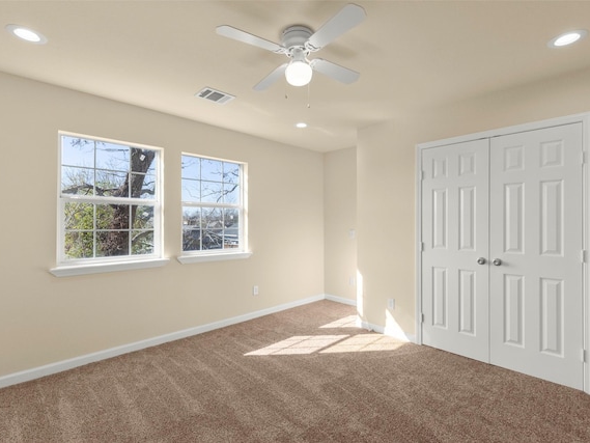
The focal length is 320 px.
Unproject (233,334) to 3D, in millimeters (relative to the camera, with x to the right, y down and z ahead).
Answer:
(-719, 1324, 3805)

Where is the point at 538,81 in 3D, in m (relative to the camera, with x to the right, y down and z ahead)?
(2.03, -1.17, 2.72)

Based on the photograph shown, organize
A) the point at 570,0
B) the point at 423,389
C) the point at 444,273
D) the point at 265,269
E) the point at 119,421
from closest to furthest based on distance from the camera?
the point at 570,0, the point at 119,421, the point at 423,389, the point at 444,273, the point at 265,269

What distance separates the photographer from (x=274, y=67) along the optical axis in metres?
2.53

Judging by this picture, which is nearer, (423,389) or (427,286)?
(423,389)

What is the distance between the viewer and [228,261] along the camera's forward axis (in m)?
4.19

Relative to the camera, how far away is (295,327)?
4.08 m

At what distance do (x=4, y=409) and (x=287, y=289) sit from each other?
10.9ft

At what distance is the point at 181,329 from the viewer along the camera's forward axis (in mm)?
3708

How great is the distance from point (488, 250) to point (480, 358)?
102 cm

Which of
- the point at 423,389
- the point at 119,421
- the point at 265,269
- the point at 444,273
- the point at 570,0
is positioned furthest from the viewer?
the point at 265,269

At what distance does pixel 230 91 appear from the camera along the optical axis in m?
2.97

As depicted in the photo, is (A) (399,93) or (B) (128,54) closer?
(B) (128,54)

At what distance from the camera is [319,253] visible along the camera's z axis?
5502 mm

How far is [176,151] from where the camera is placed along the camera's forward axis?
3.68 meters

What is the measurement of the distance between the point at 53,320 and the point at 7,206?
40.4 inches

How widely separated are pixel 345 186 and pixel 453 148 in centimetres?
218

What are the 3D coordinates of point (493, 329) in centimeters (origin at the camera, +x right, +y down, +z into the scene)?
(181, 98, 298)

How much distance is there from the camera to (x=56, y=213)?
9.43 feet

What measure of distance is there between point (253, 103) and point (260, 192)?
5.06ft

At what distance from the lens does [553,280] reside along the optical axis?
266 cm

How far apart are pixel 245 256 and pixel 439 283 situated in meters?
2.38

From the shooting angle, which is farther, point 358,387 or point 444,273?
point 444,273
